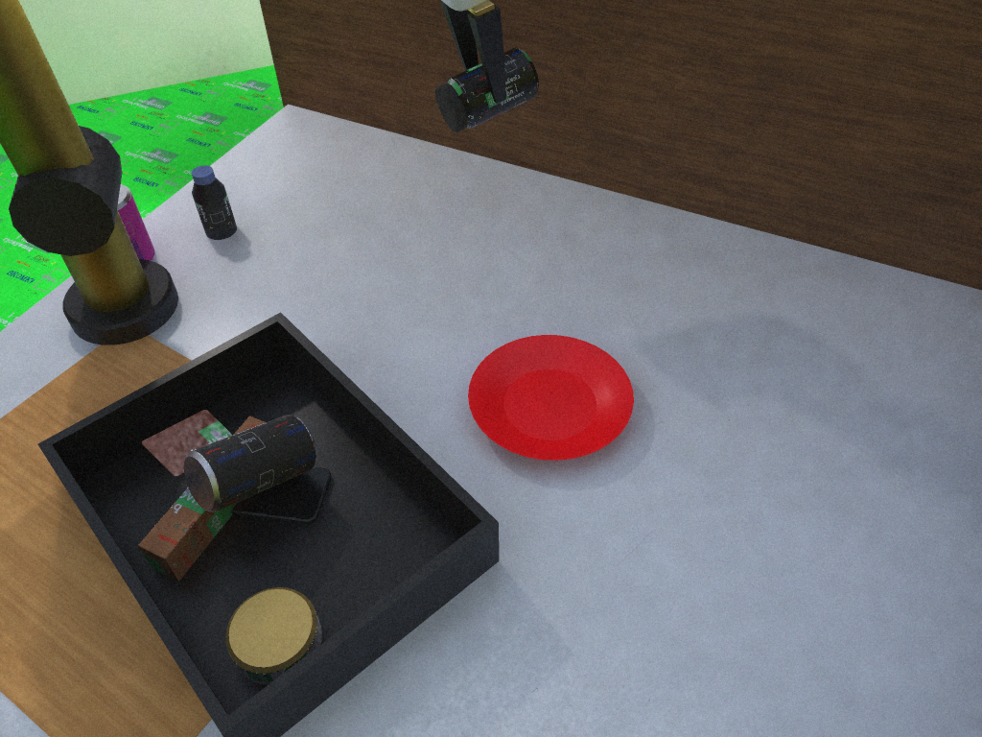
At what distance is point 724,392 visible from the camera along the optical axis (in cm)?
100.5

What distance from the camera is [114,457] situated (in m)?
0.943

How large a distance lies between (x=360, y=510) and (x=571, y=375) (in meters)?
0.309

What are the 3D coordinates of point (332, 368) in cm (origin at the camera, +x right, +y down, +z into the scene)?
(-18.1, 0.1, 94.1)

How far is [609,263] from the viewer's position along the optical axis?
1172mm

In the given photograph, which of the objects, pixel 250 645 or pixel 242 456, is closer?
pixel 250 645

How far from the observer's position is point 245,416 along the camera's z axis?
0.989 meters

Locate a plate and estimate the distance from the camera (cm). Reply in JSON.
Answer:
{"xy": [550, 397], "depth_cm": 100.0}

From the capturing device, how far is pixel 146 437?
958mm

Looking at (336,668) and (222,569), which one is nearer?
(336,668)

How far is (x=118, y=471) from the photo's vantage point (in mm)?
939

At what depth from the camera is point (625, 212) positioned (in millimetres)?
1251

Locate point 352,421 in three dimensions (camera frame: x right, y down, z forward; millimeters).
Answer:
(-163, 63, 969)

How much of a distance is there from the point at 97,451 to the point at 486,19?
0.641m

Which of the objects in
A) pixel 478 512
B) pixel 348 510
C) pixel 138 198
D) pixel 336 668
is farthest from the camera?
pixel 138 198

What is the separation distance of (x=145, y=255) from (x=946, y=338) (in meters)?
1.090

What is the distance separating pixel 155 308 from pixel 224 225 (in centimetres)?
19.5

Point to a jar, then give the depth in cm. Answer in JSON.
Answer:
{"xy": [477, 97], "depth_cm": 97.3}

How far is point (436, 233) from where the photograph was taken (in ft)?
4.022
